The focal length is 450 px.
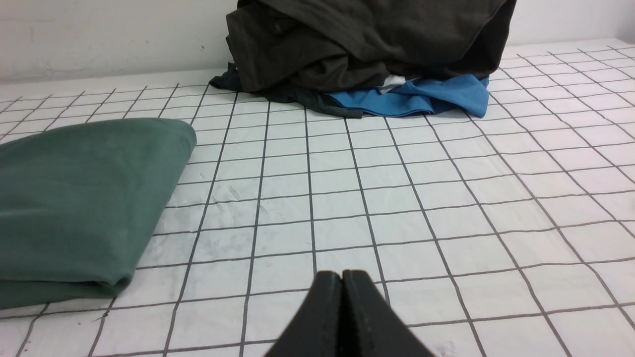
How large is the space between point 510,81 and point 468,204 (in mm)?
310

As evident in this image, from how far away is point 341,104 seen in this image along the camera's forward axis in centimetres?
57.1

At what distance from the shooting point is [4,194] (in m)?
0.355

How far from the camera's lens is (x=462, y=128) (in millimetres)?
506

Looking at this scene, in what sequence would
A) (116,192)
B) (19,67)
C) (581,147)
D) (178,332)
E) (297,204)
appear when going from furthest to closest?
(19,67)
(581,147)
(297,204)
(116,192)
(178,332)

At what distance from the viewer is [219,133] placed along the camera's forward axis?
0.543m

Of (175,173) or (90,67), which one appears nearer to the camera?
(175,173)

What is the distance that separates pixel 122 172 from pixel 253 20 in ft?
1.042

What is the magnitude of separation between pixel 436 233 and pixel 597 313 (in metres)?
0.120

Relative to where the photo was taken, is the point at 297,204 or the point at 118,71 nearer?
the point at 297,204

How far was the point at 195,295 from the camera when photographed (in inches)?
12.74

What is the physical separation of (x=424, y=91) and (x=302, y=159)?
0.183 m

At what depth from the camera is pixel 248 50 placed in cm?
61.2

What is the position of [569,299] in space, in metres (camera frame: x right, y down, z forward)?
(0.159, 0.074, 0.298)

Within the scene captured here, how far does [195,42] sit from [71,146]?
1.319 ft

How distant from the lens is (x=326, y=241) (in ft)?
1.190

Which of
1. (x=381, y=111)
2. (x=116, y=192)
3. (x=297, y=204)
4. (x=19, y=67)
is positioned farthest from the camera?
(x=19, y=67)

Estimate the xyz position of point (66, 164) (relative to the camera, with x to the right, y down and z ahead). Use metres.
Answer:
(-0.224, -0.019, 0.390)

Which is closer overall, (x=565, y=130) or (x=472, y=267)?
(x=472, y=267)

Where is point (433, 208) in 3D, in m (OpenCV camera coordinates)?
(0.092, 0.019, 0.388)

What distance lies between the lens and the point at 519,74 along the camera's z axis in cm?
64.1

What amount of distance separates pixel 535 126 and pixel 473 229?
0.206m

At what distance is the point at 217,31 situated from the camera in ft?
2.451
